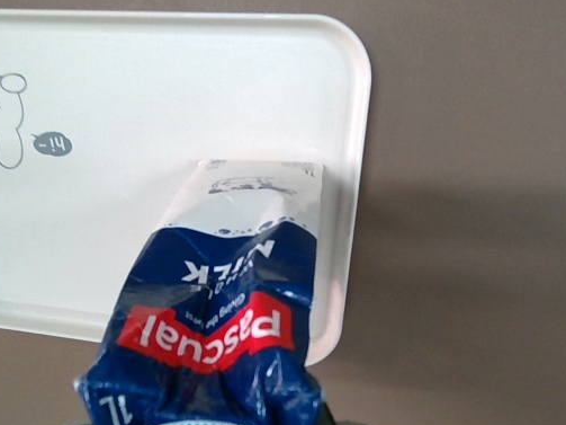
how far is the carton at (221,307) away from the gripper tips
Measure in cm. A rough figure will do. 5 centimeters.
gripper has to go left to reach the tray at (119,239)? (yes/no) Yes.
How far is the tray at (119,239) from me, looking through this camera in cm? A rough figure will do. 31 centimeters.
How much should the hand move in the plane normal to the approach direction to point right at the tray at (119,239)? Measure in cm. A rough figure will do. 9 centimeters left; 4 centimeters up.
